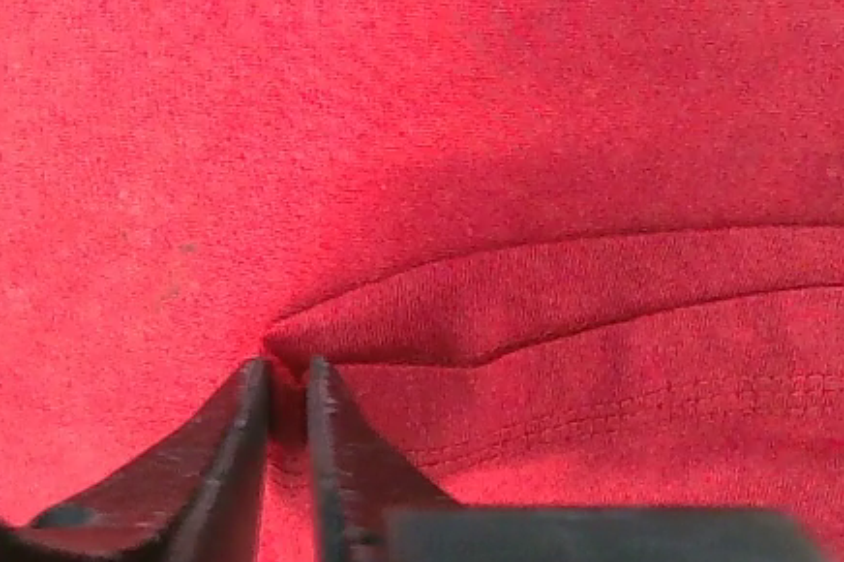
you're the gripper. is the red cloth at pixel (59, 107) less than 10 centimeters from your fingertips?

Yes.

